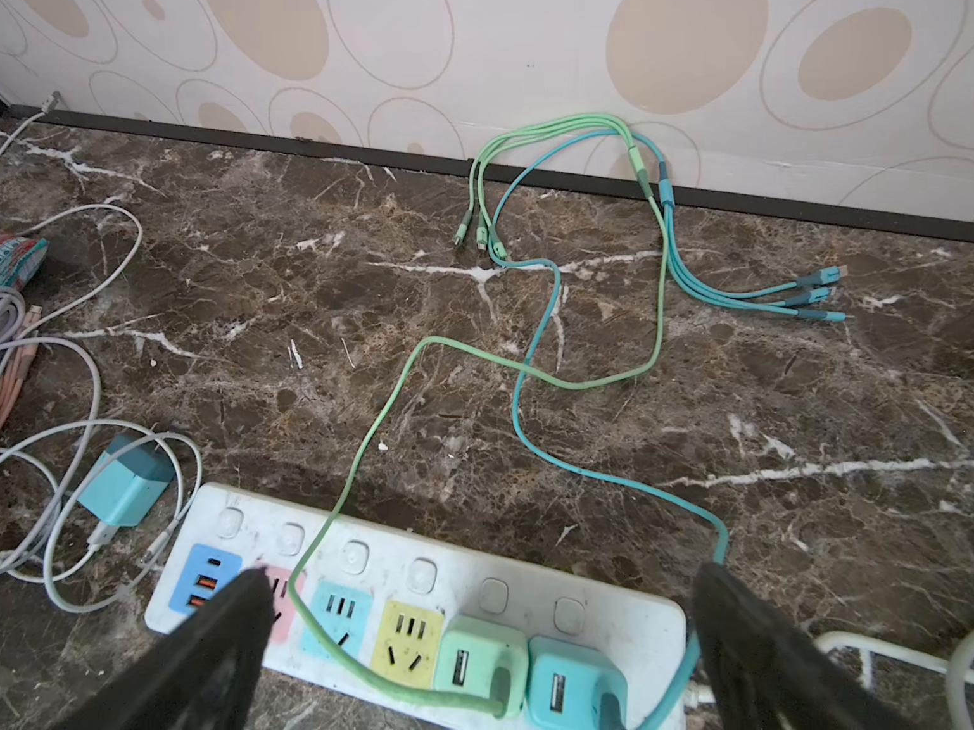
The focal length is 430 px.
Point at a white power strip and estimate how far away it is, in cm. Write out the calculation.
Position in the image: (618, 618)
Edge pixels: (166, 562), (665, 691)
Size in pixels = √((665 − 166)² + (691 − 562)²) = 515 px
Real size ≈ 28.9 cm
Depth = focal length × real size ÷ size in pixels = 430 × 28.9 ÷ 515 = 24.1 cm
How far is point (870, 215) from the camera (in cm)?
35.7
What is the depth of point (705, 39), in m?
0.298
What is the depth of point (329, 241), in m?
0.378
